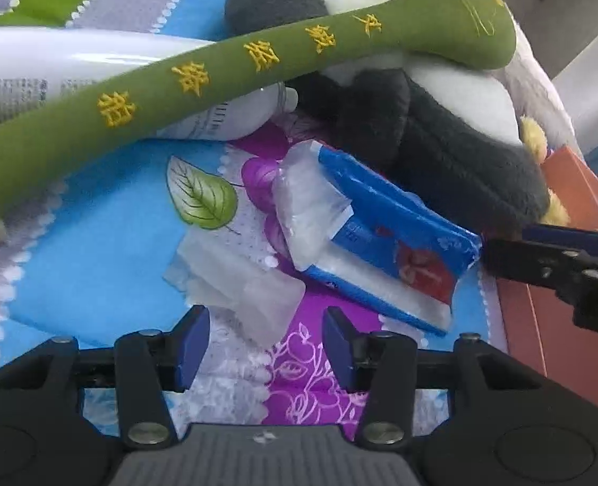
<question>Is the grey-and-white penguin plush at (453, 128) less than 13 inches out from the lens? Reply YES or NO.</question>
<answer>YES.</answer>
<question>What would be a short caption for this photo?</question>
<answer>Robot gripper over a cluttered patterned cloth</answer>
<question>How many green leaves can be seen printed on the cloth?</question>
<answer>There is one green leaf.</answer>
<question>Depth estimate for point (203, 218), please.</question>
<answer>Around 7.9 inches.</answer>
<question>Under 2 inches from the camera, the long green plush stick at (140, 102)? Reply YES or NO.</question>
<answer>NO.</answer>
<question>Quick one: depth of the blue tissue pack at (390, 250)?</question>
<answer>Around 9.1 inches.</answer>
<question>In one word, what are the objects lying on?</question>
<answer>Tablecloth</answer>
